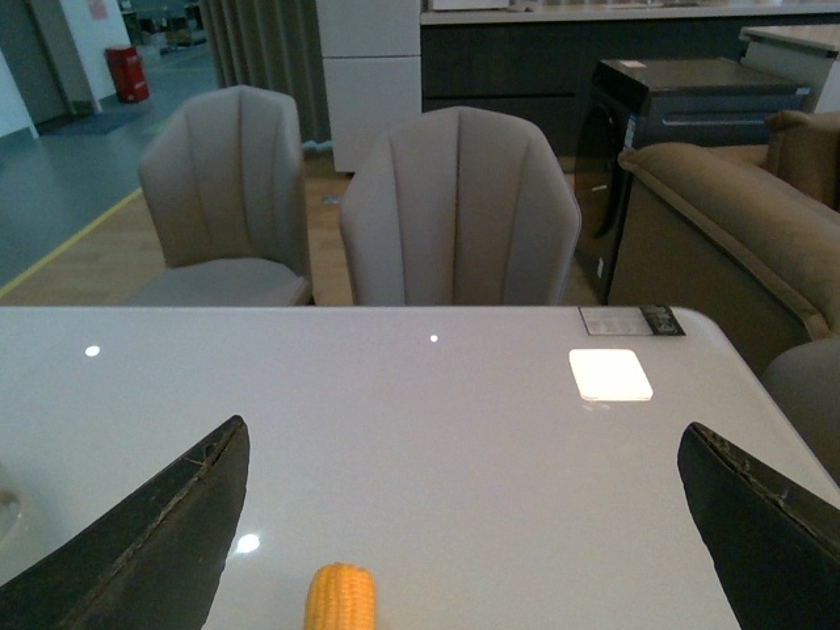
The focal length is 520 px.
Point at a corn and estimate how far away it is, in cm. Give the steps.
Pixel: (343, 593)
Edges: (307, 596), (374, 596)
Apparent span = 374 − 307 = 67 px
True span ≈ 4.7 cm
Depth = focal length × true span ÷ apparent span = 520 × 4.7 ÷ 67 = 36.5 cm
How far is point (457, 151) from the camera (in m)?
1.01
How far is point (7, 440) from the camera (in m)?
0.59
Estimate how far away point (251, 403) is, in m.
0.65
